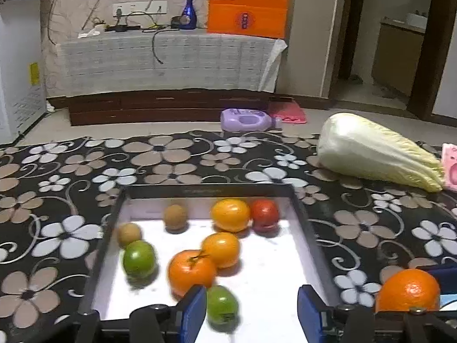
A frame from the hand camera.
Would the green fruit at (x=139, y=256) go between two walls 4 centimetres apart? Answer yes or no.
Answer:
yes
